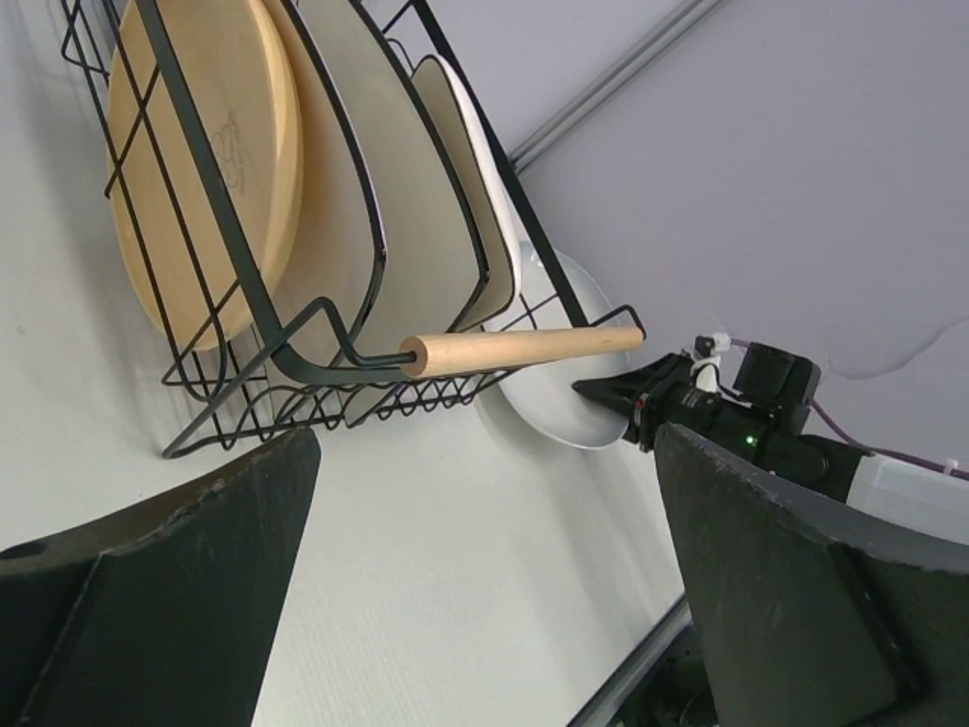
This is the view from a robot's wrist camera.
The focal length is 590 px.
**Suppose the left side of the image were blacked out. Would the part of the tan round plate at pixel (227, 41) be hidden? Answer in JSON.**
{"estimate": "yes"}

**On a centred gripper, which side is a bumper pad against the tan round plate at pixel (227, 41) least needed, left or right? Answer in JSON.**
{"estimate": "right"}

